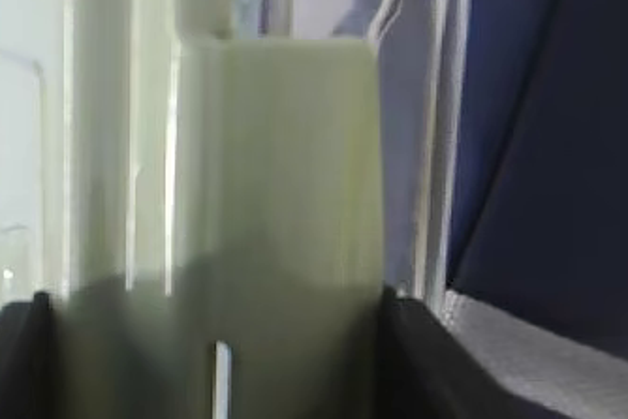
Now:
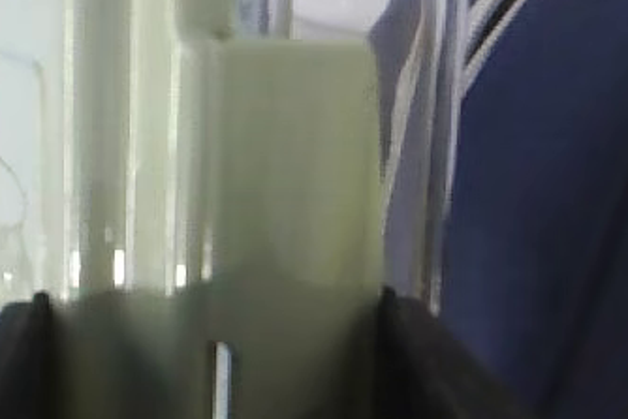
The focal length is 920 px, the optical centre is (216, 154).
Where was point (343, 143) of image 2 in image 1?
moved
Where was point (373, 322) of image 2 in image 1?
on the gripper
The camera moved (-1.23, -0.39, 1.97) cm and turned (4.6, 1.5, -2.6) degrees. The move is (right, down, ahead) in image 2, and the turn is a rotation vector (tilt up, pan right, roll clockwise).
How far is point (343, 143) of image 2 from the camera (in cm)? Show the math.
Same point in image 1: it moved, so can't triangulate
Depth ≈ 9.8 cm
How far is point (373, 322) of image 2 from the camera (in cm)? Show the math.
Same point in image 1: it moves with the camera, so can't triangulate
Depth ≈ 10.8 cm
